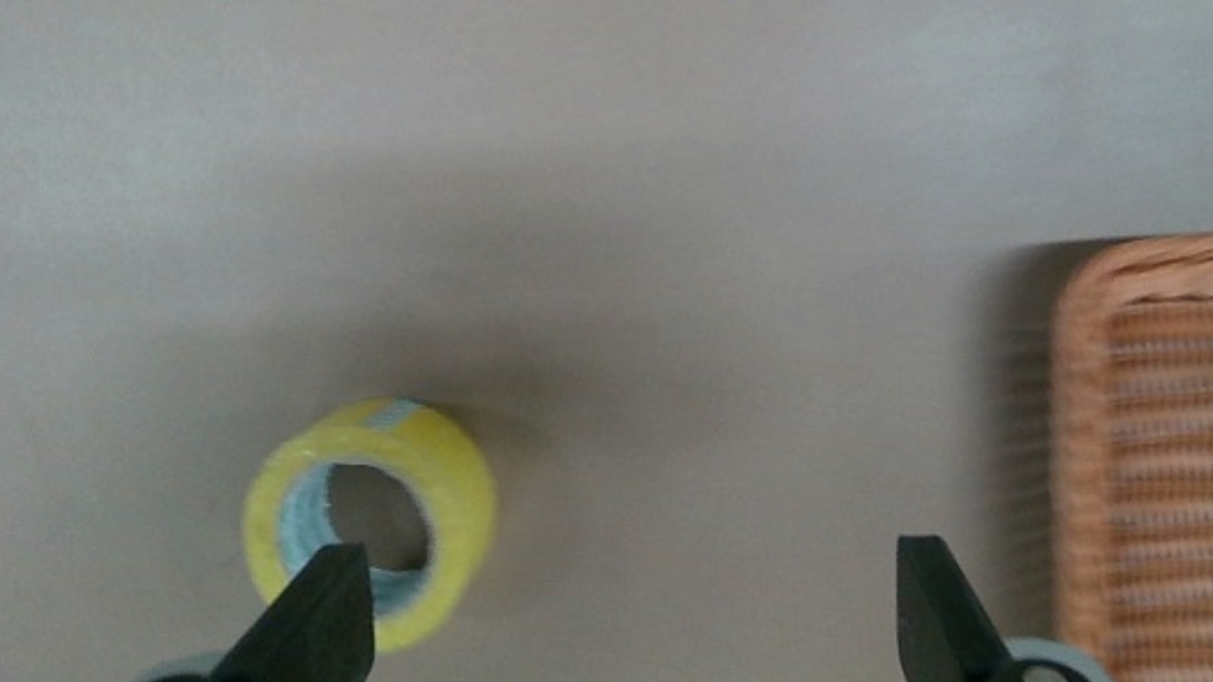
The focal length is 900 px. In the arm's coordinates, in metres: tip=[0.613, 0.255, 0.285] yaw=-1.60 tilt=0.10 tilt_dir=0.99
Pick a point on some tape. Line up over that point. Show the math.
Tape: at (403, 440)
Spot straight below the gripper: (713, 315)
Offset right in the image ≈ -0.135 m
Offset up in the image ≈ -0.047 m
Image right, in the arm's axes = (cos(yaw), sin(yaw)) = (cos(-1.60), sin(-1.60)) = (-0.029, -1.000)
Image up, in the arm's axes = (-sin(yaw), cos(yaw)) = (1.000, -0.029)
Move = offset right × image right + offset up × image up = -0.135 × (-0.029, -1.000) + (-0.047) × (1.000, -0.029) = (-0.043, 0.136) m
Target = tip + move = (0.613, 0.255) + (-0.043, 0.136) = (0.570, 0.391) m
Distance to move = √((-0.043)² + 0.136²) = 0.143 m
Lined up before moving (within 0.02 m)? 0.143 ≥ 0.02, so no
